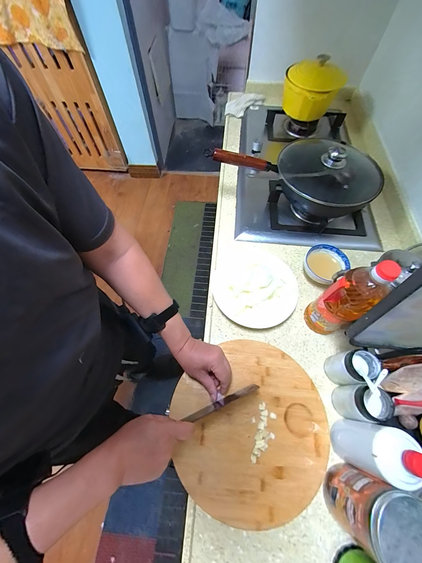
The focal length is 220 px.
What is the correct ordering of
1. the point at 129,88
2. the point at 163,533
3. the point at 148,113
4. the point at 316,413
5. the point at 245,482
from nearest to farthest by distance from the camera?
1. the point at 245,482
2. the point at 316,413
3. the point at 163,533
4. the point at 129,88
5. the point at 148,113

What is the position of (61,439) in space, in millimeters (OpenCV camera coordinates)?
(-236, 250, 355)

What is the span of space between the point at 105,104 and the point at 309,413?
1.986 meters

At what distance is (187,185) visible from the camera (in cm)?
188.6

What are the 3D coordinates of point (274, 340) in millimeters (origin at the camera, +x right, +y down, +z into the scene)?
(156, 145, 555)

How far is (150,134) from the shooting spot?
1702 mm

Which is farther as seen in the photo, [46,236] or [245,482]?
[245,482]

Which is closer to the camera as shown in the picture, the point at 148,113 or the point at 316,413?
the point at 316,413

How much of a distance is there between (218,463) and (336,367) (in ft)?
1.002

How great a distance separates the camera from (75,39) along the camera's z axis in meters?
1.183

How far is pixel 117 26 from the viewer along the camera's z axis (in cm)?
114.0

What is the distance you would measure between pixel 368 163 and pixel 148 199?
1633mm

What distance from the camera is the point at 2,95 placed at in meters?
0.176

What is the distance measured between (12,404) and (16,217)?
18.0cm

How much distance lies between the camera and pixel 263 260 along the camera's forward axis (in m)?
0.613

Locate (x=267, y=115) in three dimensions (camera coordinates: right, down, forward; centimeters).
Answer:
(24.5, -72.3, 97.6)

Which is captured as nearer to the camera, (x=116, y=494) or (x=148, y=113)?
(x=116, y=494)

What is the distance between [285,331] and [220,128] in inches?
93.67

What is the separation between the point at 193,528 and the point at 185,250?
1446 mm

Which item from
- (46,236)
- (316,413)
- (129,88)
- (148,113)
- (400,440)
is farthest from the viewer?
(148,113)

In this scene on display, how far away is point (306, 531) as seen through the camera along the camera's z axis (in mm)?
403

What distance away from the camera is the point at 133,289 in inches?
15.50

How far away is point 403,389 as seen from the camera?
43.4 cm
